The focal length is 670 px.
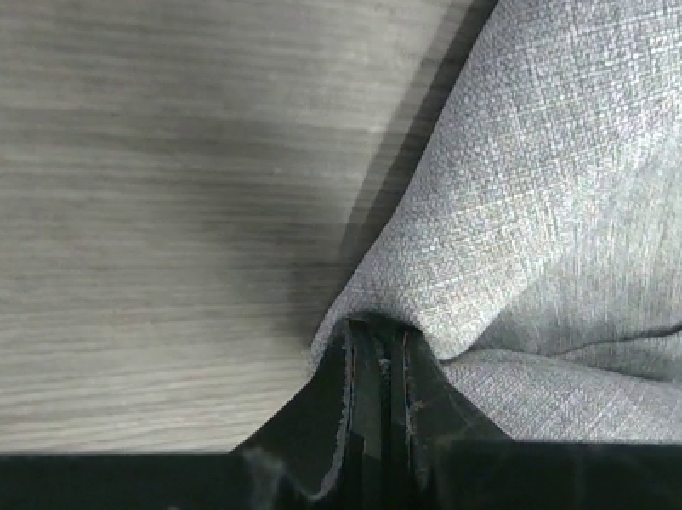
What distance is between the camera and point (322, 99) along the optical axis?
11.8cm

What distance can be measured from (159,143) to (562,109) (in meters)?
0.07

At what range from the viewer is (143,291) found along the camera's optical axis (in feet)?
0.43

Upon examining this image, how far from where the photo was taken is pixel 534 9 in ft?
0.37

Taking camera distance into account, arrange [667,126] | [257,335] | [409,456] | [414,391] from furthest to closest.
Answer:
[257,335] > [667,126] > [414,391] > [409,456]

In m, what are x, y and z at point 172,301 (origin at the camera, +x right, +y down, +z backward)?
(-0.033, 0.009, -0.135)

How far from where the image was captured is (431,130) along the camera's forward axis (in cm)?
12.9

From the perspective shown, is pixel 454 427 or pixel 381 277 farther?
pixel 381 277

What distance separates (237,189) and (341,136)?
0.84 inches

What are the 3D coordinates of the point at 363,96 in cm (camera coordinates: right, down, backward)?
(0.4, -2.8, -12.0)

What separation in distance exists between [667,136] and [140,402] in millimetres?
125

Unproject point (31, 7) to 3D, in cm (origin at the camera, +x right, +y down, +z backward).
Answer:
(-4.3, -3.4, -9.5)

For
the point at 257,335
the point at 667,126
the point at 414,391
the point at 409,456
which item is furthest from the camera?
the point at 257,335

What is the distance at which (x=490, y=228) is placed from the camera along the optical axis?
129 millimetres

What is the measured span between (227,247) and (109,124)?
0.03 metres

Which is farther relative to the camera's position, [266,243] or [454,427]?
[266,243]

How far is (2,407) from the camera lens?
0.454 ft

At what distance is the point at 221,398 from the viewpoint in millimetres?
158

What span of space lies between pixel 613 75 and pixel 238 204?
73 millimetres

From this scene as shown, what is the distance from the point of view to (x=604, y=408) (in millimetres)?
167

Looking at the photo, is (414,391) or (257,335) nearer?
(414,391)

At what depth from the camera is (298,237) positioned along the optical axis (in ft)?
0.44

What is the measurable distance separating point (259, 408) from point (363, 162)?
0.229ft
